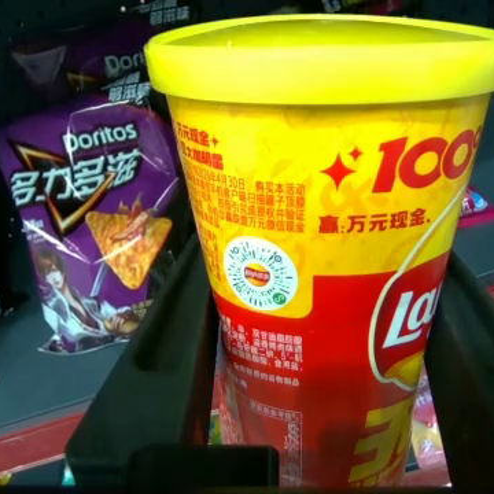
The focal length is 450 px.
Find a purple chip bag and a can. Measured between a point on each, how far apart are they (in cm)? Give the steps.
Purple chip bag: pixel (87, 157), depth ≈ 39.8 cm
Can: pixel (328, 104), depth ≈ 5.9 cm
Difference in the image plane ≈ 19.0 cm
Depth difference = 39.8 - 5.9 = 33.9 cm
Total distance = sqrt(difference in the image plane^2 + depth difference^2) = sqrt(19.0^2 + 33.9^2) = 38.9 cm
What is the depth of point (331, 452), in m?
0.10
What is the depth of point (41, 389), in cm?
43.5
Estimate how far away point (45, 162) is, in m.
0.40
